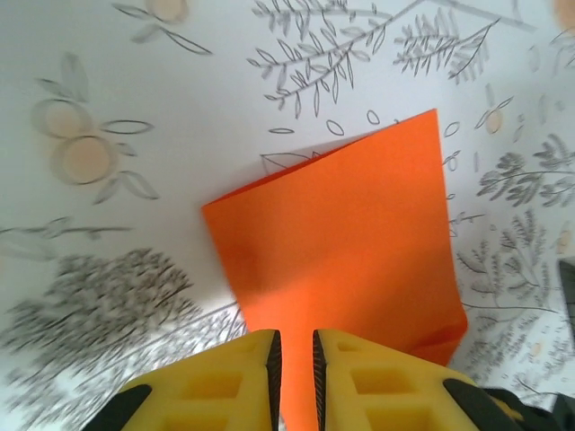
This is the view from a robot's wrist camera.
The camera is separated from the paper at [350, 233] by 12.3 cm.
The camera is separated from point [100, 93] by 8.2 cm.
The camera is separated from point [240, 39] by 9.3 cm.
